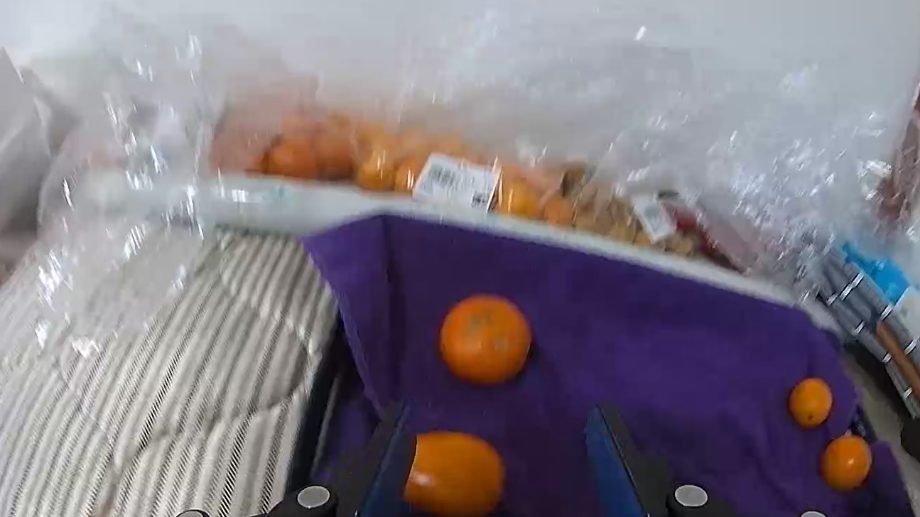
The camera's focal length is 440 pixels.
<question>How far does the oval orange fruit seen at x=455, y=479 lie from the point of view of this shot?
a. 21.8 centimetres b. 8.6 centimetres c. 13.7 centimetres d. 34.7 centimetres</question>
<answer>c</answer>
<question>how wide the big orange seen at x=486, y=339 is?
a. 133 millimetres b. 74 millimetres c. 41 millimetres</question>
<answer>c</answer>
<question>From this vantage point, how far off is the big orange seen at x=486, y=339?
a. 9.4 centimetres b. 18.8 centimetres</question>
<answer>b</answer>
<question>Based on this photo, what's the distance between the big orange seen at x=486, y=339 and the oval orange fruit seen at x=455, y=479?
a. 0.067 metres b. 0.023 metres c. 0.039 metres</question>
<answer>a</answer>
